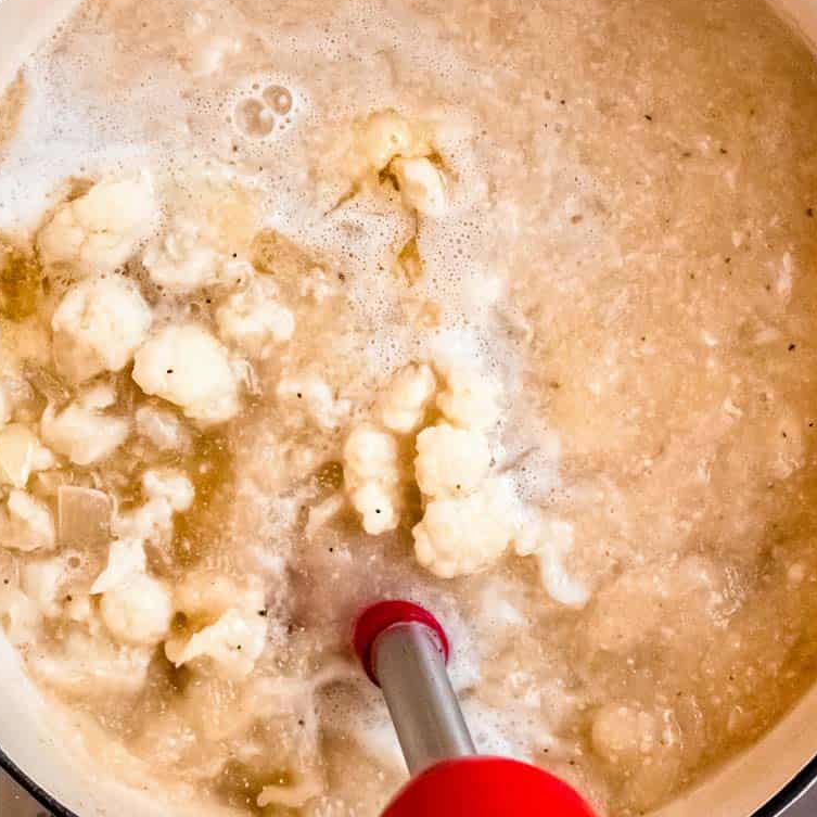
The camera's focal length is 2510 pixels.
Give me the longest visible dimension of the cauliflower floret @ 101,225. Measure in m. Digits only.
0.035
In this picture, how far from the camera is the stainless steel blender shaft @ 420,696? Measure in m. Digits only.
0.610
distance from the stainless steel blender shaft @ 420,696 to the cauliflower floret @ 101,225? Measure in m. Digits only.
0.160
